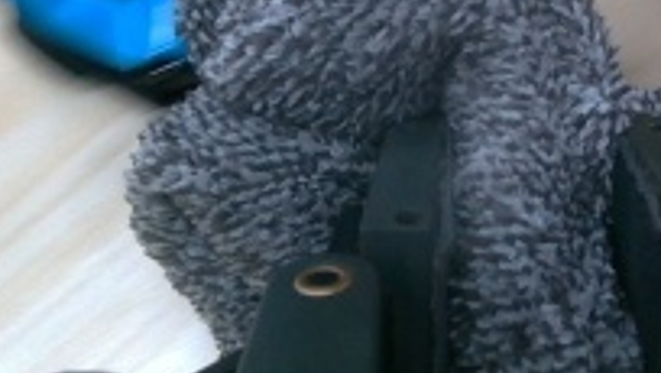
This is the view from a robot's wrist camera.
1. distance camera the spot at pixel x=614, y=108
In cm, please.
About 8.9 cm.
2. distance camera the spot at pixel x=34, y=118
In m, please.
Looks like 0.136 m.
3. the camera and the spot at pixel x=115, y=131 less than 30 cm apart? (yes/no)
yes
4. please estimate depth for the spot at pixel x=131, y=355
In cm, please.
12.4 cm.
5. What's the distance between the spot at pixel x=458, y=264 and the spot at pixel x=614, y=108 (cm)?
Somewhere around 3.2 cm.
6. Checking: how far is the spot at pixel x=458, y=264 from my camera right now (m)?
Around 0.080 m.
